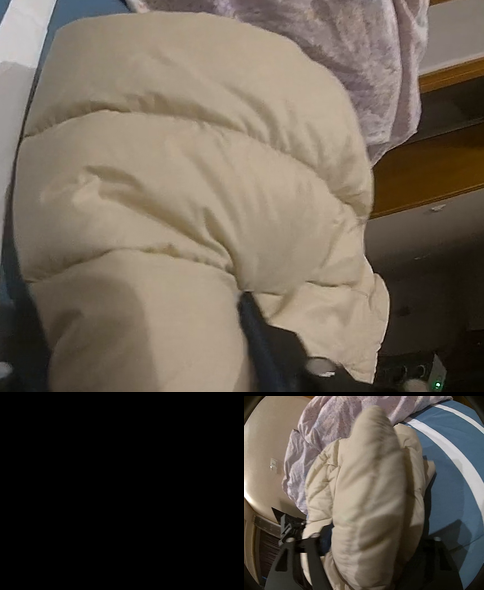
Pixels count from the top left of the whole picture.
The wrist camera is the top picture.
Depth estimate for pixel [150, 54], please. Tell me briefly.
4.4 inches, roughly.

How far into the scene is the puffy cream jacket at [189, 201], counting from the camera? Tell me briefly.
Approximately 4.0 inches.

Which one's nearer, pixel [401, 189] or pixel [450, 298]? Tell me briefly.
Pixel [401, 189] is nearer the lens.

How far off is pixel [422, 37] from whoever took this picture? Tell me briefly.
Depth: 15.2 inches.

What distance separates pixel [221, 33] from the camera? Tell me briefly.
Around 4.9 inches.

